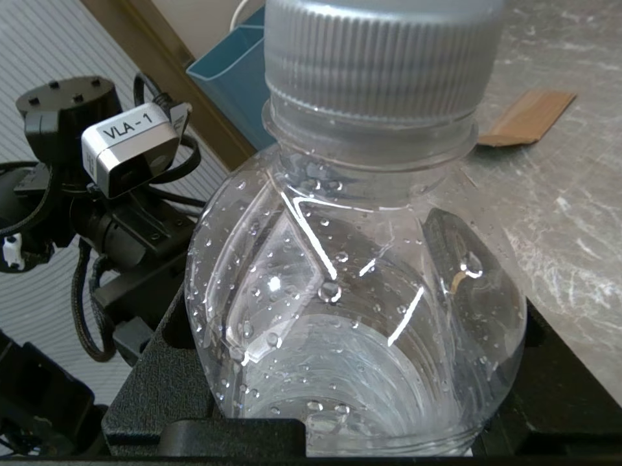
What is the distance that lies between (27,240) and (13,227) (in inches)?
0.53

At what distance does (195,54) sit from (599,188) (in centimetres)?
51.6

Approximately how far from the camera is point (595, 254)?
31.1 cm

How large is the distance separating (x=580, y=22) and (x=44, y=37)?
0.700 metres

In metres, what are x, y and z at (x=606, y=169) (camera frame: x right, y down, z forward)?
(0.245, -0.053, 0.349)

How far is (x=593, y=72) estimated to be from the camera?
422mm

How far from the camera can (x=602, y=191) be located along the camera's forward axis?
33.9 cm

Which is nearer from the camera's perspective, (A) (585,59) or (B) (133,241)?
(B) (133,241)

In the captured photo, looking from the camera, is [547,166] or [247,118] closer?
[547,166]

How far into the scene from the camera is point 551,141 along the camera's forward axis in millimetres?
396

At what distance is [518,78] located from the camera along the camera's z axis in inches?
18.56

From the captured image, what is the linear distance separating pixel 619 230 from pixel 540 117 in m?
0.155

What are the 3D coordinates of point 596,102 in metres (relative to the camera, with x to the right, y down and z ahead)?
(0.270, -0.124, 0.397)

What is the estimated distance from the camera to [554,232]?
338 millimetres

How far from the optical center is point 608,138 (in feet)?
1.203

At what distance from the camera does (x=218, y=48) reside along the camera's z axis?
56.7cm

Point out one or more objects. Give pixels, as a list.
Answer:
- bottle (354, 311)
- grey cap (380, 57)

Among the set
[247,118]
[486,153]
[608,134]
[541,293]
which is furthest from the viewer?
[247,118]
